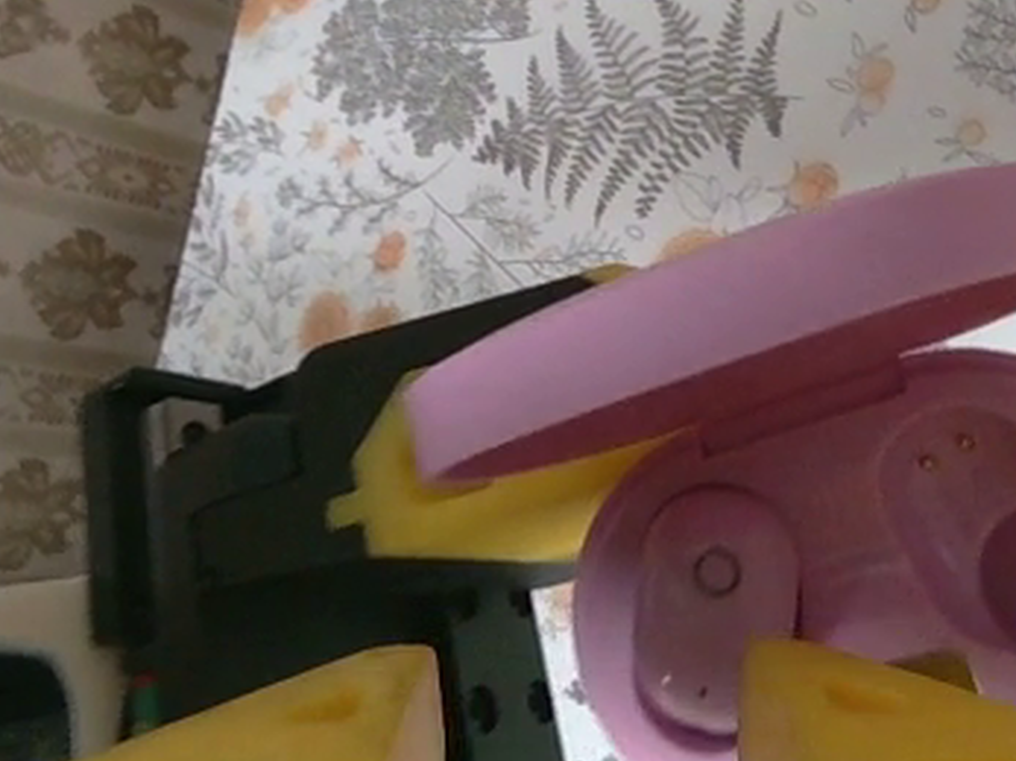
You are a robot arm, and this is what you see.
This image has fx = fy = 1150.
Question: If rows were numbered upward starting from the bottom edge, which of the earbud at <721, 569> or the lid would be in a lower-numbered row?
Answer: the earbud

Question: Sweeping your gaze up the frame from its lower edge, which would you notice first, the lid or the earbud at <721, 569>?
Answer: the earbud

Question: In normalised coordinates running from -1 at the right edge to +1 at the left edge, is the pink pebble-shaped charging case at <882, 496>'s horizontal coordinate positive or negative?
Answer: negative

